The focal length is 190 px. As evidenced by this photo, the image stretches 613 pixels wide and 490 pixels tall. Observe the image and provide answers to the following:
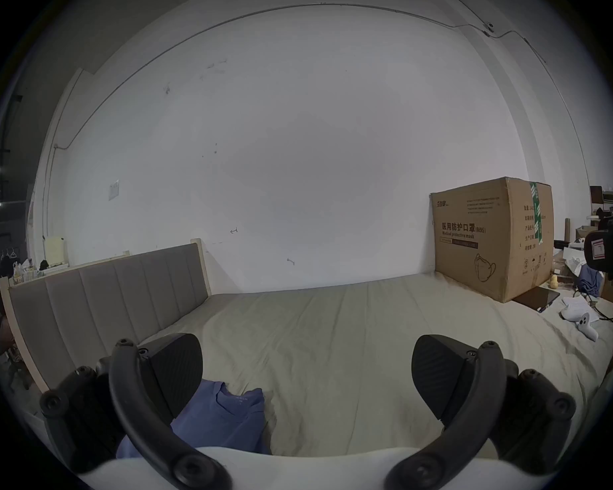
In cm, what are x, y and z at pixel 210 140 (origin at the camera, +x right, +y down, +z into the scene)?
(-65.8, -71.1, 105.6)

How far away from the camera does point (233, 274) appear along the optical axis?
114.6 cm

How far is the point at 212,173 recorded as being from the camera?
1.08 metres

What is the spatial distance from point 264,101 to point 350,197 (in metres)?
0.86

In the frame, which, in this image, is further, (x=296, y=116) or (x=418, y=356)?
(x=296, y=116)

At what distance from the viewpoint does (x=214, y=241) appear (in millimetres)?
1132

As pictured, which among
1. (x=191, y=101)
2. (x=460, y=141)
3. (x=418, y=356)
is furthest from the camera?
(x=191, y=101)

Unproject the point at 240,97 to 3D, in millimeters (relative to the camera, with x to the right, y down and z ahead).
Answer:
(-460, -1031, 1007)

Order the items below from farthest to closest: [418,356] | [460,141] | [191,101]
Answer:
[191,101] → [460,141] → [418,356]

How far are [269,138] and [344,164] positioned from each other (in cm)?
48.8

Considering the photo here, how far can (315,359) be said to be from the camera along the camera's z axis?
45.9cm

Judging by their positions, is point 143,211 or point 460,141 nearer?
point 460,141

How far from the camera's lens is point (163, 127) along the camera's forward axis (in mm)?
1051

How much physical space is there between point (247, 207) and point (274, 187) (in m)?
0.21

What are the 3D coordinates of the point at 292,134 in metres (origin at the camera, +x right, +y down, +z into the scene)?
(-0.084, -0.678, 1.026)

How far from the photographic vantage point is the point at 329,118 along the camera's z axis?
39.34 inches

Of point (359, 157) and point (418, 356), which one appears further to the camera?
point (359, 157)

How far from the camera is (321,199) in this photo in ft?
3.49

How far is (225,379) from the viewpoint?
38.5 centimetres

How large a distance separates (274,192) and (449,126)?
1.34 metres

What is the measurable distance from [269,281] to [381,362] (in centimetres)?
85.1

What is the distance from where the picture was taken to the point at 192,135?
3.462 feet

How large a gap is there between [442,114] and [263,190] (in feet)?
4.59
